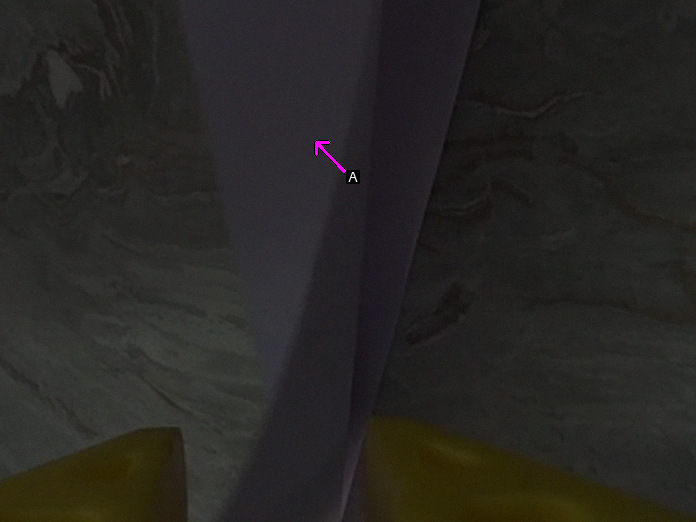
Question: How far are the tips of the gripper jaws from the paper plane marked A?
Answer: about 8.7cm

